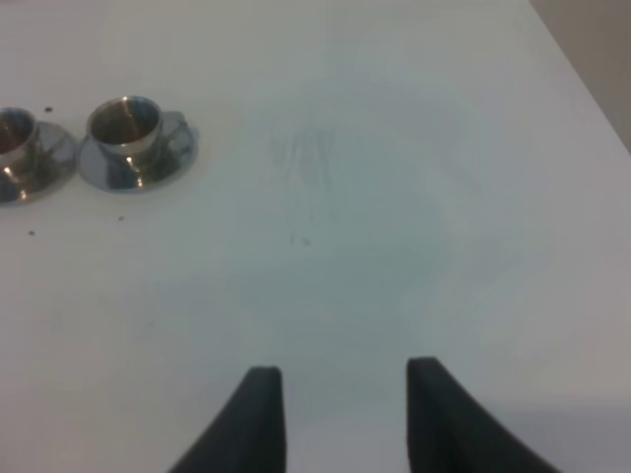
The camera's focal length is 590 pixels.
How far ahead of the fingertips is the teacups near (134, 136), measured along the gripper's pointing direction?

38.6 cm

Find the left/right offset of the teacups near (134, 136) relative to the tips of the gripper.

left 15.0 cm

